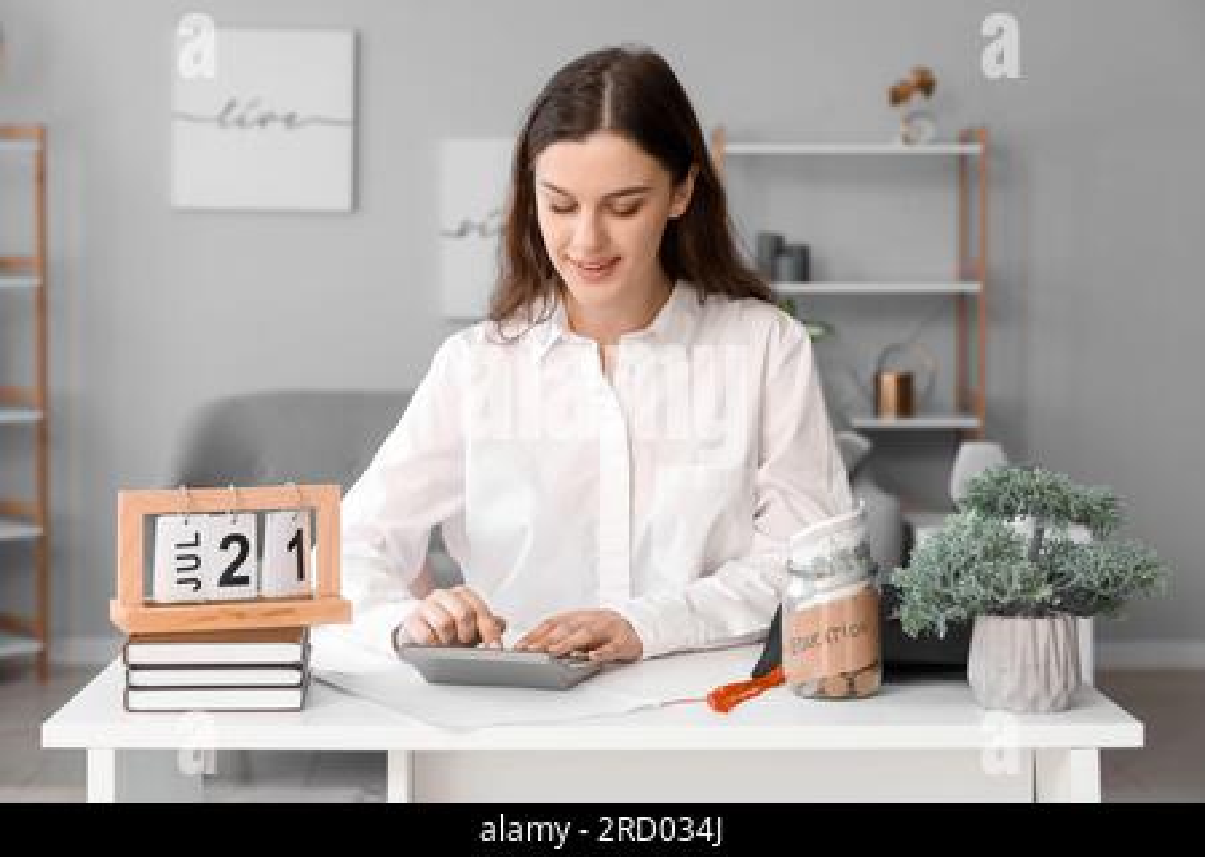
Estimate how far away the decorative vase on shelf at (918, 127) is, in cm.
503.1
